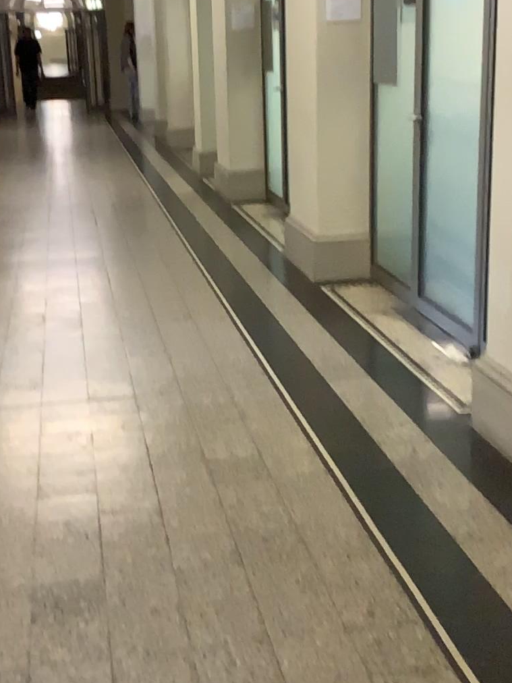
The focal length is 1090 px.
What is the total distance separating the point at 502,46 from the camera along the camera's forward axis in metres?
3.43

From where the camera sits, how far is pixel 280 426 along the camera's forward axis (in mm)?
4227

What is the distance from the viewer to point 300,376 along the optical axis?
4819mm

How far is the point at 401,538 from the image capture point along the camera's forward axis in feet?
10.8

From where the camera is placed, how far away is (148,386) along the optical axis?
4.68 metres

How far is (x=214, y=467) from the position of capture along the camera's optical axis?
386cm

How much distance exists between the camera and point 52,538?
334cm

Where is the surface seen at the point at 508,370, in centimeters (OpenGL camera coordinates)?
(89, -10, -388)

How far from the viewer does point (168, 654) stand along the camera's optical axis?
8.82 ft

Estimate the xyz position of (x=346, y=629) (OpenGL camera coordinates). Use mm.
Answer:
(230, -736, -2792)

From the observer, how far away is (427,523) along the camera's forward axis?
3.40m
